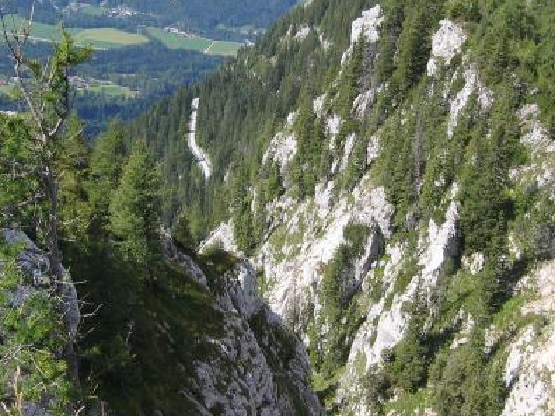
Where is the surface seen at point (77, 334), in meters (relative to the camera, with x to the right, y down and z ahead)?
(-7.87, 5.00, 26.05)

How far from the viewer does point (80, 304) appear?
95.4ft

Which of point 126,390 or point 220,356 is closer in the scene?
point 126,390

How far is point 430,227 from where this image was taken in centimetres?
6814

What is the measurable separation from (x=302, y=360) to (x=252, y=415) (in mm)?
15731

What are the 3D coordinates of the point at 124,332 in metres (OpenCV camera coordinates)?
(-7.49, 6.13, 32.13)

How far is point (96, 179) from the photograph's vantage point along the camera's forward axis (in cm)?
4630

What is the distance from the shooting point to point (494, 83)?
236 ft

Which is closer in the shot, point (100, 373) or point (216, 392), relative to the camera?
point (100, 373)

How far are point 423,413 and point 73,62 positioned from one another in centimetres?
4953

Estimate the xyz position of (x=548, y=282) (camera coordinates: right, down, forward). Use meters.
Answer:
(22.72, 6.24, 52.19)

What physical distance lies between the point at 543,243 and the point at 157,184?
105 ft

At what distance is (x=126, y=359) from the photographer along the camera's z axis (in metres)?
28.5

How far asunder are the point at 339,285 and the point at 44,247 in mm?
54959

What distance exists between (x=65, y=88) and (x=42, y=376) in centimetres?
798

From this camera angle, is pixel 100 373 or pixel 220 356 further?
pixel 220 356

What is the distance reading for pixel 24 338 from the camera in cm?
1735

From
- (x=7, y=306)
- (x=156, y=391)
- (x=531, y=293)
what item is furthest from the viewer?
(x=531, y=293)

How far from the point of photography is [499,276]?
55.3 meters

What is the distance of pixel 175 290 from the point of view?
140 feet

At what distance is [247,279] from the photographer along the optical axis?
5059cm

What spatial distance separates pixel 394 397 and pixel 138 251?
111ft

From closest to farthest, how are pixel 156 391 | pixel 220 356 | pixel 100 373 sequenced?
pixel 100 373
pixel 156 391
pixel 220 356
